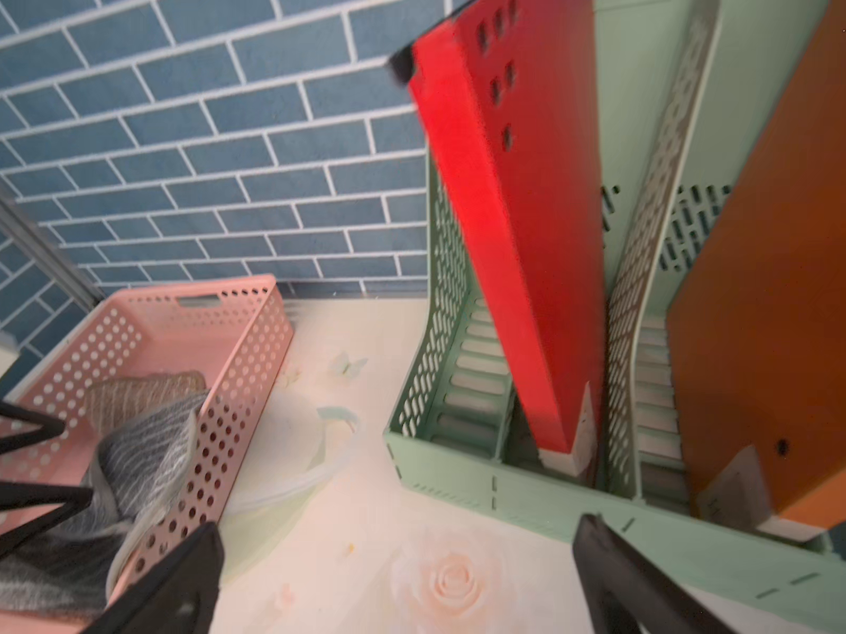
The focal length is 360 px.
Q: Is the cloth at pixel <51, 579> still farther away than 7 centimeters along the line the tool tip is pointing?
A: Yes
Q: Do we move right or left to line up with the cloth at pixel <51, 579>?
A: left
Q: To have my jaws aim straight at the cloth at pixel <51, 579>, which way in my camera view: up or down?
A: down
